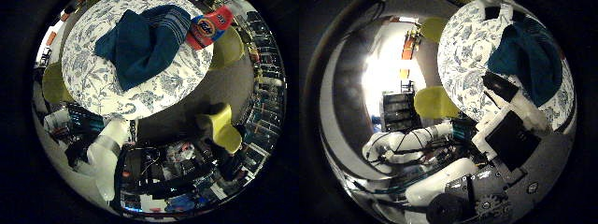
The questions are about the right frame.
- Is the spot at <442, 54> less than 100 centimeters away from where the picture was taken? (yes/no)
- Yes.
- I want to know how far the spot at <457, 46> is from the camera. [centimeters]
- Roughly 33 centimeters from the viewpoint.
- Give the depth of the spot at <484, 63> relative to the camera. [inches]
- About 10 inches from the camera.
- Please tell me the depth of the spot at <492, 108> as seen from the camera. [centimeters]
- Its depth is about 26 centimeters.
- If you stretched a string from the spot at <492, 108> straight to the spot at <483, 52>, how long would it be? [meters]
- About 0.25 meters, straight-line.
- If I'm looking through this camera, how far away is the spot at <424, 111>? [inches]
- About 41 inches from the camera.
